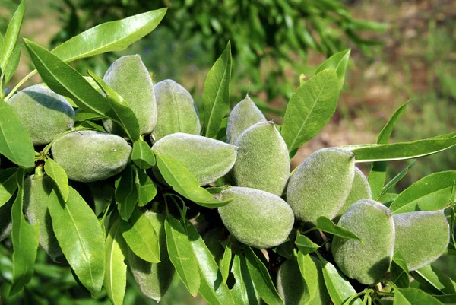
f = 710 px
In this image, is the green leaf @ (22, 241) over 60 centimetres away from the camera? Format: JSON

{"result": false}

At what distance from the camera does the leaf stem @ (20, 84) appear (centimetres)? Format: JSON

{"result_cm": 32.3}

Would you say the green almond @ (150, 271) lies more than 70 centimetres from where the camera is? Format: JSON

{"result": false}

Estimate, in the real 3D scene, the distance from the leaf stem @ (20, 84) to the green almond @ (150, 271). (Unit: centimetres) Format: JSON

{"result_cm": 10.4}

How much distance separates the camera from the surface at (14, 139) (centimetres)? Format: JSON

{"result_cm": 28.2}

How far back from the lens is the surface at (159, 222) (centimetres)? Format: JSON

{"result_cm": 31.5}

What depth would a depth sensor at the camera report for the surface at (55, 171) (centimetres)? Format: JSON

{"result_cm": 29.1}

